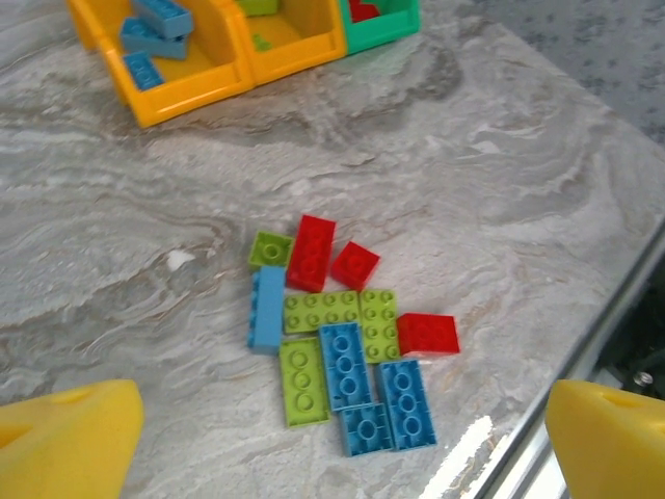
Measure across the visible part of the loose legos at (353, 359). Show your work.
Actual size ≈ 16.8 cm
Opposite edges: (352, 455), (355, 242)
Size in the image = √((355 - 352)² + (455 - 242)²) = 213 px
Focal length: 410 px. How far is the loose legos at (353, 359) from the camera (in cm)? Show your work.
Depth = focal length · actual size / size in the image = 410 · 16.8 / 213 = 32.3 cm
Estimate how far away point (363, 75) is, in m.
0.50
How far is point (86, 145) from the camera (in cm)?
37.9
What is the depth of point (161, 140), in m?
0.40
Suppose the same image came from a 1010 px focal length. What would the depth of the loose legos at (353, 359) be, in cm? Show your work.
Depth = focal length · actual size / size in the image = 1010 · 16.8 / 213 = 79.7 cm
